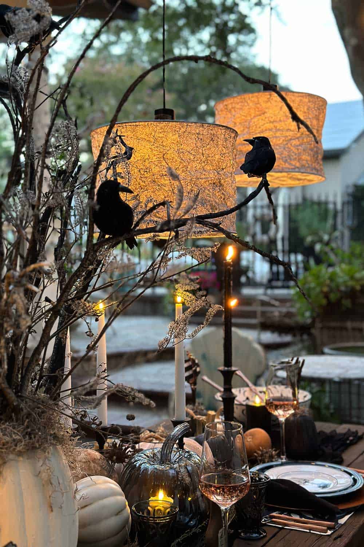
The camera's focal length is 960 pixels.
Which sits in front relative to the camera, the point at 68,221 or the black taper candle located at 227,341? The point at 68,221.
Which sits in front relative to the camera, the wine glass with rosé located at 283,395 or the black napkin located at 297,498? The black napkin.
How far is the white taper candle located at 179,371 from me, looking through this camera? ~6.2 ft.
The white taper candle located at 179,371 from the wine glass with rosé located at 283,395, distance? ~1.2 ft.
